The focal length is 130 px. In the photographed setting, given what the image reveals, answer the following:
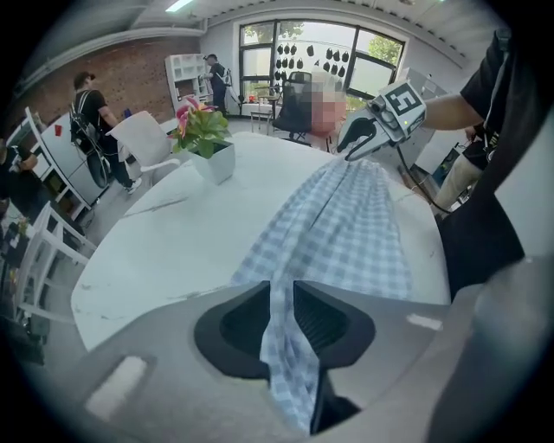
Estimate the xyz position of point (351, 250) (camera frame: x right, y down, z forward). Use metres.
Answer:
(0.103, 0.049, 0.170)

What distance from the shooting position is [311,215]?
0.666 ft

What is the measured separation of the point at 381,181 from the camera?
285mm

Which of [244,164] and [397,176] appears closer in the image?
[244,164]

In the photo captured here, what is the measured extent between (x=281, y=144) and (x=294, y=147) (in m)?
0.043

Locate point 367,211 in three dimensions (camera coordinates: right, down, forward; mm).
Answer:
(162, -9, 215)

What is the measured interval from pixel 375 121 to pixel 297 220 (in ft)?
0.843

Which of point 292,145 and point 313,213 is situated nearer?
point 313,213

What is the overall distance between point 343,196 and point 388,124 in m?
0.174

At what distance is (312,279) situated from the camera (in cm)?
14.4

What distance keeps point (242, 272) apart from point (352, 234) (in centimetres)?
16.6

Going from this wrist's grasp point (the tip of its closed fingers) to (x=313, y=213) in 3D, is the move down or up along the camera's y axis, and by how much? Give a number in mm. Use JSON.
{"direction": "up", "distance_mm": 59}

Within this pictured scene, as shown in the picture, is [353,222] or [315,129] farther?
[315,129]

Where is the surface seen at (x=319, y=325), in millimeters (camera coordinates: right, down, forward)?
(29, 78, 75)

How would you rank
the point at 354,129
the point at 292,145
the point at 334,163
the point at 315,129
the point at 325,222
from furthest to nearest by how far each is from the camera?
the point at 315,129, the point at 292,145, the point at 334,163, the point at 354,129, the point at 325,222

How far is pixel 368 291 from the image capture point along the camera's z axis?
0.446ft

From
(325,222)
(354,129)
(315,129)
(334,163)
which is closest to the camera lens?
(325,222)

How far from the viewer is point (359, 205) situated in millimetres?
223

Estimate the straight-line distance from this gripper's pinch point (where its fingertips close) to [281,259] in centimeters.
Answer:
5.0

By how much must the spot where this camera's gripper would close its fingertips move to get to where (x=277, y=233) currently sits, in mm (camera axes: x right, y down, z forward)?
(-11, -30, 74)

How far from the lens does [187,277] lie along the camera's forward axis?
139 mm

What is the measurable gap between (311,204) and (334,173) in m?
0.126

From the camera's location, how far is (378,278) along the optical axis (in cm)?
14.2

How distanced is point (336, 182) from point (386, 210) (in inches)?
4.77

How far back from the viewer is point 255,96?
8.640 feet

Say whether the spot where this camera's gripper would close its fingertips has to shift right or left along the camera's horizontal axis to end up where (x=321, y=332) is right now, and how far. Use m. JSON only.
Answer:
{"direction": "right", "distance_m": 0.022}

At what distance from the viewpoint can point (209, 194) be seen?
22.6 cm
